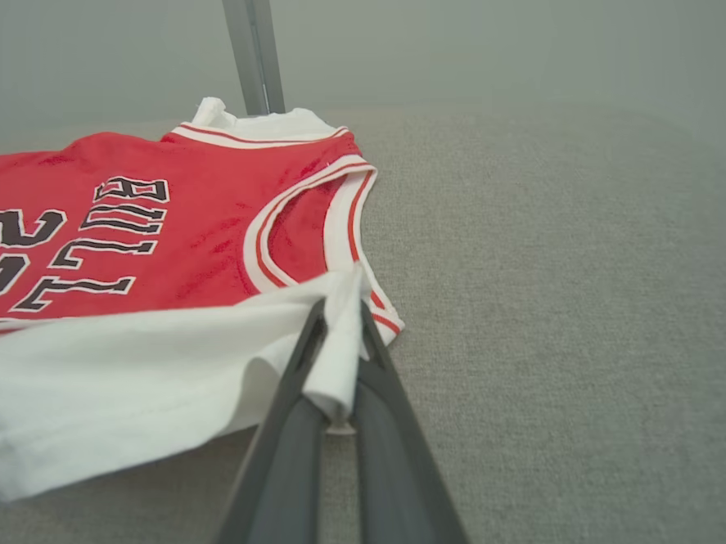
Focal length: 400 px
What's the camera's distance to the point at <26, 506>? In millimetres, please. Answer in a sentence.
The distance between the lens and the point at <26, 506> is 140 mm.
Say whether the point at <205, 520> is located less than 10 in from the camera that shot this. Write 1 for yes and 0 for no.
1
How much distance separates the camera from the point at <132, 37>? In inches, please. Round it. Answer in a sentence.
From the viewpoint of this photo, the point at <132, 37> is 25 in away.
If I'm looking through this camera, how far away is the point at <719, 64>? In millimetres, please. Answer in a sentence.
The z-distance from the camera to the point at <719, 64> is 632 mm.
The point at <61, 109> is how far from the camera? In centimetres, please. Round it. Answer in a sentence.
The camera is separated from the point at <61, 109> by 71 cm.
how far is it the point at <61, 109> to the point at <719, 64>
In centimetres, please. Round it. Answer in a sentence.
The direct distance between the point at <61, 109> and the point at <719, 64> works out to 111 cm.
